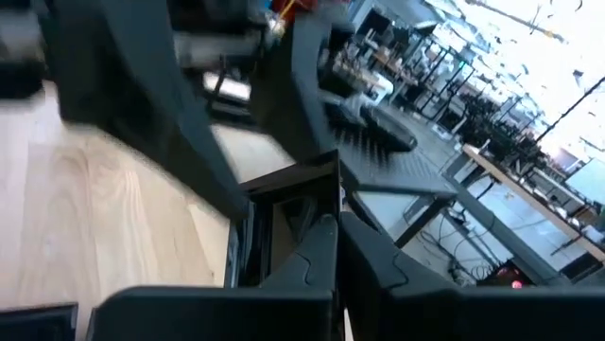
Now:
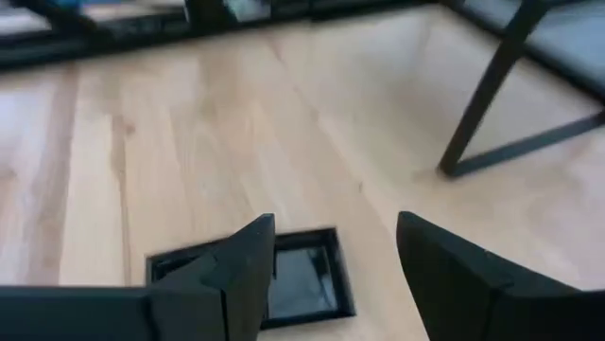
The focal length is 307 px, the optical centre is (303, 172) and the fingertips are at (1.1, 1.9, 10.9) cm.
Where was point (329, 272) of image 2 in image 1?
out of view
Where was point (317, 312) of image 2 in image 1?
out of view
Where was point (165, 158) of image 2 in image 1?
[6, 201]
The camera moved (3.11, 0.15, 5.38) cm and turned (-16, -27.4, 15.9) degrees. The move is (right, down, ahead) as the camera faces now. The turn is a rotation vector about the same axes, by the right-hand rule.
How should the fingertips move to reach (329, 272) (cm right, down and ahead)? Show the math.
In image 1: out of view, so can't triangulate
Depth ≈ 21.0 cm
Right of the camera = (x − centre x) × depth / focal length = (329 − 303) × 21.0 / 307 = 1.8 cm
Down from the camera = (y − centre y) × depth / focal length = (272 − 172) × 21.0 / 307 = 6.8 cm
From the fingertips = (right, down, depth) − fingertips = (1.8, 6.8, 21.0) − (1.1, 1.9, 10.9) = (0.7, 4.9, 10.1) cm
Would closing now pinch that exact spot? no
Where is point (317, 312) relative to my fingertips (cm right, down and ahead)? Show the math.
In image 1: out of view, so can't triangulate
Depth ≈ 19.5 cm
Right of the camera = (x − centre x) × depth / focal length = (317 − 303) × 19.5 / 307 = 0.9 cm
Down from the camera = (y − centre y) × depth / focal length = (312 − 172) × 19.5 / 307 = 8.9 cm
From the fingertips = (right, down, depth) − fingertips = (0.9, 8.9, 19.5) − (1.1, 1.9, 10.9) = (-0.2, 7.0, 8.6) cm
Would closing now pinch that exact spot? no
